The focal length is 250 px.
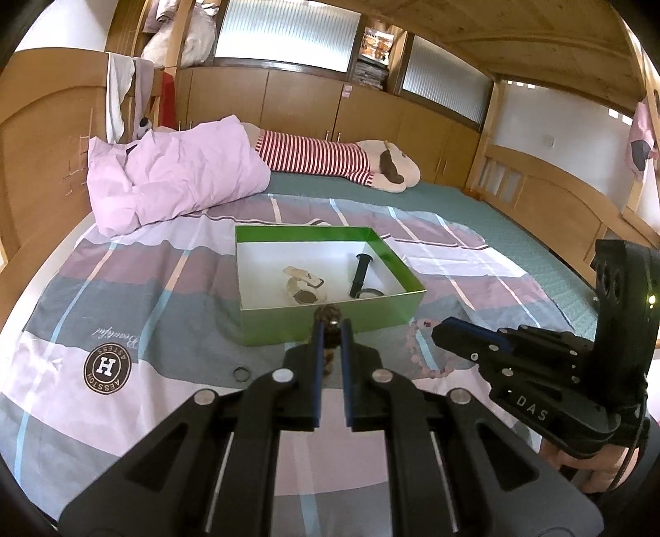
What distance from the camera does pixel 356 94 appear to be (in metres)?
1.11

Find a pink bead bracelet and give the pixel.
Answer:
(417,352)

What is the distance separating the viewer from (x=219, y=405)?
0.201 ft

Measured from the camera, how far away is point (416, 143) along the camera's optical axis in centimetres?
134.8

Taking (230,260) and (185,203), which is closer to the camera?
(230,260)

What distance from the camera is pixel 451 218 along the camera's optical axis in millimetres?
961

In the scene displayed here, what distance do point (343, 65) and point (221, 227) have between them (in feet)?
3.78

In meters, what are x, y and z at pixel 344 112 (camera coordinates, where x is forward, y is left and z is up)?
(1.158, -0.074, 0.777)

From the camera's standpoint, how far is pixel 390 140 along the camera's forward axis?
130.1 centimetres

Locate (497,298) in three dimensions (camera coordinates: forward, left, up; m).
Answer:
(0.527, -0.415, -0.089)

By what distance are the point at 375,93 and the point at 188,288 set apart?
4.277 ft

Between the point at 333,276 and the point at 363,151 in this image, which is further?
the point at 363,151

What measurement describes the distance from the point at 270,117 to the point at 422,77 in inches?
36.73

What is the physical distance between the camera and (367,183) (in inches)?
41.66

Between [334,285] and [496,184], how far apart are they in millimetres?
1542

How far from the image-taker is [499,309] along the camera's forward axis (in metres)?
0.49

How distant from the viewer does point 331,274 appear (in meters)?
0.48

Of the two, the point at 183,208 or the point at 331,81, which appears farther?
the point at 331,81
